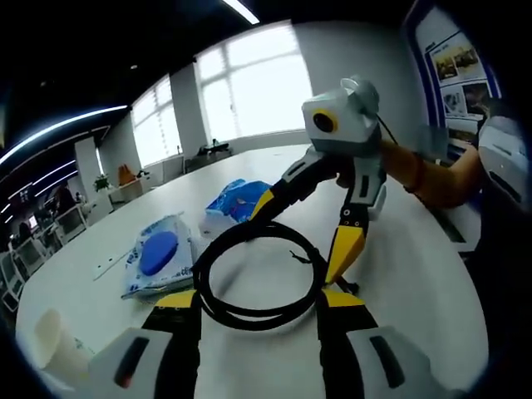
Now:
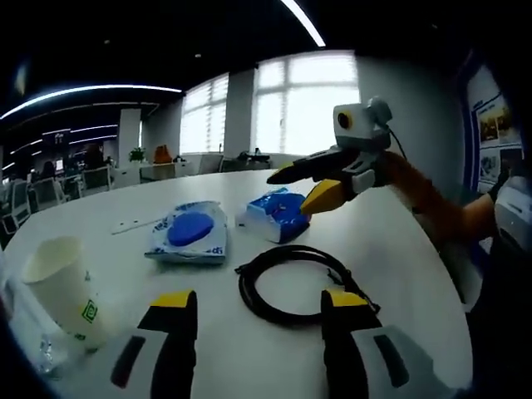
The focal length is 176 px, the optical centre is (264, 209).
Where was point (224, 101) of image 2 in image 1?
[170, 103]
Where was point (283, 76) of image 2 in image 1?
[223, 62]
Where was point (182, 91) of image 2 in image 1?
[128, 106]
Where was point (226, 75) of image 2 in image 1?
[166, 77]
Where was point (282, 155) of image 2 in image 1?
[240, 139]
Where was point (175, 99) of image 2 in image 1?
[123, 115]
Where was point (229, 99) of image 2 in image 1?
[175, 99]
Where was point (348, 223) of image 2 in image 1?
[318, 195]
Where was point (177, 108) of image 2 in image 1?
[127, 124]
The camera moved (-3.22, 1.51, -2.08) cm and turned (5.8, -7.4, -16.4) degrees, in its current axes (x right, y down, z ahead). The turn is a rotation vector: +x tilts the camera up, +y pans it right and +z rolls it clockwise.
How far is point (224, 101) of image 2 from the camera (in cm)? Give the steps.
Same point in image 1: (170, 103)
Lens distortion: too large to triangulate
Depth by eye ≈ 277.8 cm
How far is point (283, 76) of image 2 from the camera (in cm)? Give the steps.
Same point in image 1: (223, 62)
Lens distortion: too large to triangulate
Depth by eye ≈ 209.2 cm
